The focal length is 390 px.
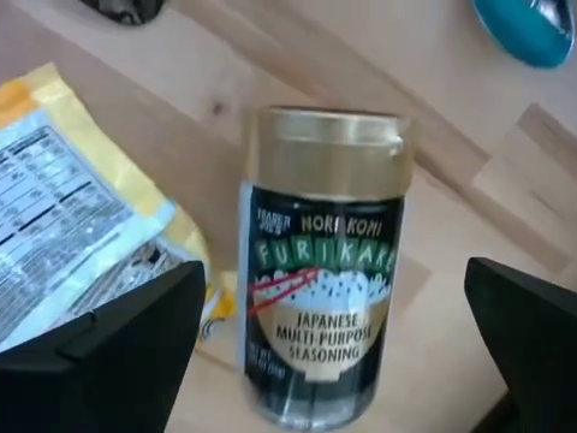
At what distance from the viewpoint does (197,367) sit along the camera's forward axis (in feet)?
0.65

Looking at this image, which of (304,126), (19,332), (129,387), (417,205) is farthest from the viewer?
(417,205)

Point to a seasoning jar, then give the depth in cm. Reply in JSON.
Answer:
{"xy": [322, 289], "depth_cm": 12.3}

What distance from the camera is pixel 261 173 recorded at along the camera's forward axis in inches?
4.89

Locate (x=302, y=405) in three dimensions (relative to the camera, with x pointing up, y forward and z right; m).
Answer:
(-0.065, 0.134, 0.005)

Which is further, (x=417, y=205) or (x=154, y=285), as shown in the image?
(x=417, y=205)

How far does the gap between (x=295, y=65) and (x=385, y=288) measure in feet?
0.31

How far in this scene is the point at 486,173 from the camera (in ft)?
0.57

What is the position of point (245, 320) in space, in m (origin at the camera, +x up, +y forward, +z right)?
(-0.036, 0.138, -0.015)

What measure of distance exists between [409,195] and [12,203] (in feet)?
0.51

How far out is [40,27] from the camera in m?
0.15

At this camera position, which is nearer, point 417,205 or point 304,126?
point 304,126

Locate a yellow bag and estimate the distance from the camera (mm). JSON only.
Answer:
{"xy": [45, 251], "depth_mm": 141}

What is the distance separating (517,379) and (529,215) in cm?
11.4

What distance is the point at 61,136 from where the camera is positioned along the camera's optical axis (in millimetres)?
149

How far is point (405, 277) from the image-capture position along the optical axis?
0.614 ft

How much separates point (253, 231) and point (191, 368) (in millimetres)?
106

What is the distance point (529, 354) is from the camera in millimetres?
84

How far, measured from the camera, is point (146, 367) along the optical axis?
0.08 metres

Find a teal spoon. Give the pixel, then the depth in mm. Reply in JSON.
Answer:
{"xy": [528, 29], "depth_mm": 133}
